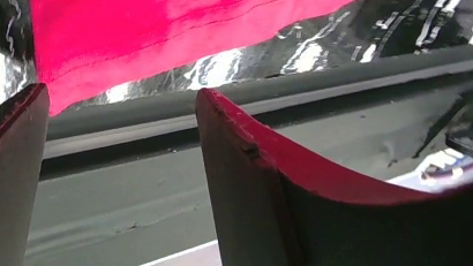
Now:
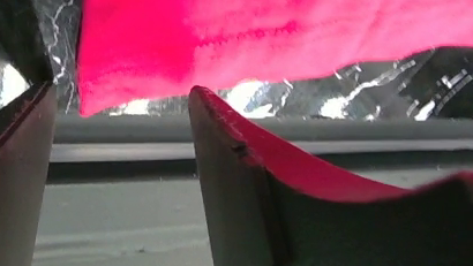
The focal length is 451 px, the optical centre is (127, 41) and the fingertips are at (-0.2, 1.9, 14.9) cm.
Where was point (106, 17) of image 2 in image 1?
[56, 23]
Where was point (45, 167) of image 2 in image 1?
[38, 165]
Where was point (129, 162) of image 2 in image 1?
[111, 147]
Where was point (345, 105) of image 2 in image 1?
[294, 61]
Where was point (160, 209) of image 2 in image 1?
[146, 184]
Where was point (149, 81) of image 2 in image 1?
[107, 72]
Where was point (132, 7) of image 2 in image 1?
[77, 10]
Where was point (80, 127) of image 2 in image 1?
[55, 124]
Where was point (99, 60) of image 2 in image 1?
[57, 62]
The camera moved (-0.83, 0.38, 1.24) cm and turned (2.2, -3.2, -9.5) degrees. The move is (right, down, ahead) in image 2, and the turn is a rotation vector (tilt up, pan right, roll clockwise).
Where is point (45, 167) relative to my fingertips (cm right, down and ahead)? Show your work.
In image 1: (38, 165)
Lens distortion: small
With the camera's turn undone = (38, 165) rotated by (-2.2, 3.2, 9.5) degrees = (42, 168)
Parallax in x = 42 − 45 = -3 px, too small to triangulate
Depth ≈ 14.4 cm
Right of the camera = (x − centre x) × depth / focal length = (45 − 127) × 14.4 / 451 = -2.6 cm
Down from the camera = (y − centre y) × depth / focal length = (167 − 41) × 14.4 / 451 = 4.0 cm
Offset = (right, down, depth) − fingertips = (-2.6, 4.0, 14.4) − (-0.2, 1.9, 14.9) = (-2.4, 2.1, -0.5) cm
Between the fingers? maybe
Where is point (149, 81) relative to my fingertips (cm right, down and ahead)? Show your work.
In image 1: (107, 72)
Lens distortion: small
With the camera's turn undone = (107, 72) rotated by (-2.2, 3.2, 9.5) degrees = (126, 88)
Parallax in x = 126 − 149 = -23 px
Pixels from centre = 126 − 127 = -1 px
Depth = (focal length × move right − pixels from centre × move ahead) / parallax = (451 × (-0.83) − (-1) × 1.24) / (-23) = (-374.33 − (-1.24)) / (-23) = -373.09 / (-23) = 16.2 cm
Right of the camera = (x − centre x) × depth / focal length = (149 − 127) × 16.2 / 451 = 0.8 cm
Down from the camera = (y − centre y) × depth / focal length = (81 − 41) × 16.2 / 451 = 1.4 cm
Offset = (right, down, depth) − fingertips = (0.8, 1.4, 16.2) − (-0.2, 1.9, 14.9) = (1.0, -0.5, 1.3) cm
Between the fingers? maybe
